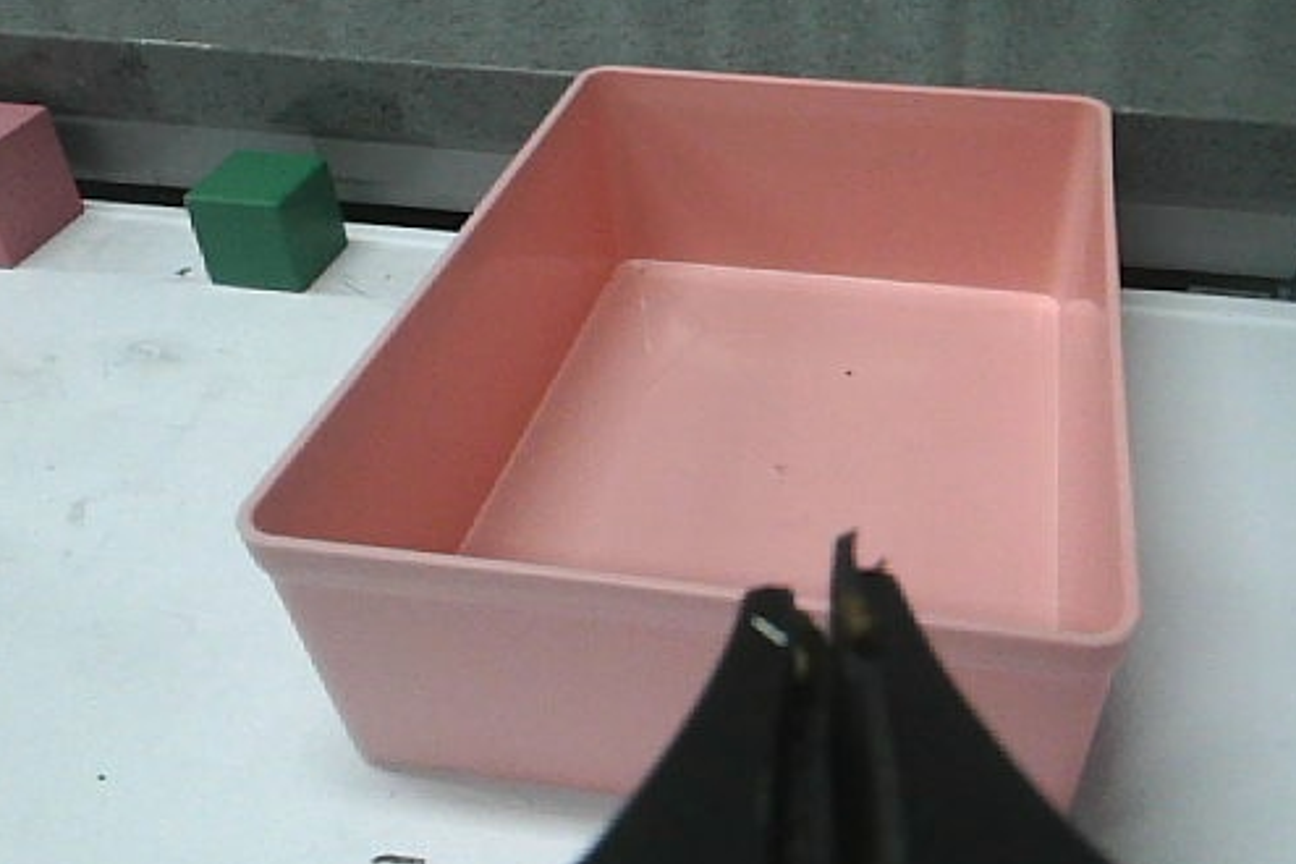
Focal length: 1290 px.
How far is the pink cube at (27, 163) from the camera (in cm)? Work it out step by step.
Actual size ≈ 7.5 cm
Edges: (27, 106), (27, 255)
Size in the image = 255 - 106 = 149 px
Depth = focal length × actual size / size in the image = 1290 × 7.5 / 149 = 64.9 cm
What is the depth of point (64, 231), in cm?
67.5
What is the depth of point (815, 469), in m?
0.513
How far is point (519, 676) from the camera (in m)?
0.360
